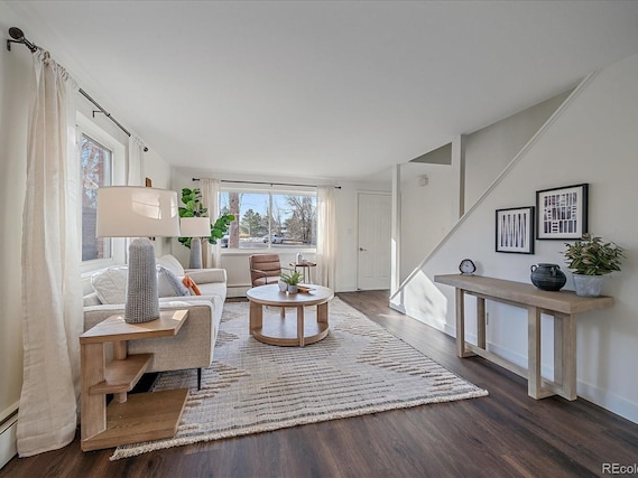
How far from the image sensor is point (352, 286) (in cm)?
592

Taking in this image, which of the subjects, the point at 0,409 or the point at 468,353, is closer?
the point at 0,409

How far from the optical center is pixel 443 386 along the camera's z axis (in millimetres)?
2169

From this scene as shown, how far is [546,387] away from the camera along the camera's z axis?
210 centimetres

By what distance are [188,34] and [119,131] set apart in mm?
1671

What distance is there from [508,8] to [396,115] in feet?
4.27

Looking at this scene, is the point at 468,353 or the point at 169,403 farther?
the point at 468,353

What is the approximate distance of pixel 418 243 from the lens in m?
5.63

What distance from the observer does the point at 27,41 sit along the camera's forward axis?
4.77 feet

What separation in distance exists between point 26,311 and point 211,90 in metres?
1.82

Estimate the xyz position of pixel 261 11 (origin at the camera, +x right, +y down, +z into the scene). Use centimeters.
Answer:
(-28, -113, 146)

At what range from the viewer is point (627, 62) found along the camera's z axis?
186 centimetres

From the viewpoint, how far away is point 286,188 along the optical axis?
5.47 metres

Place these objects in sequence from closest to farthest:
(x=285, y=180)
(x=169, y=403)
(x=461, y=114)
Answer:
(x=169, y=403) → (x=461, y=114) → (x=285, y=180)

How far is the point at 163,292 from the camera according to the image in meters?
2.49

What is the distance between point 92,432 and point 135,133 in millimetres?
2799

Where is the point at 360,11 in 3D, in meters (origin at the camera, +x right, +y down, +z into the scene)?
(0.21, -1.13, 1.46)

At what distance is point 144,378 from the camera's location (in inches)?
89.4

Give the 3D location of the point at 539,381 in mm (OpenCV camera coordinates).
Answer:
(1516, 977, 2036)

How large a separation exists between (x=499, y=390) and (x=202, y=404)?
2.08 meters

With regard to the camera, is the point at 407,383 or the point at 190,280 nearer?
the point at 407,383

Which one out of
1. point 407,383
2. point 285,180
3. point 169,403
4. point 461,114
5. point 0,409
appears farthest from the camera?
point 285,180

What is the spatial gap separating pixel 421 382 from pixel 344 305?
246cm
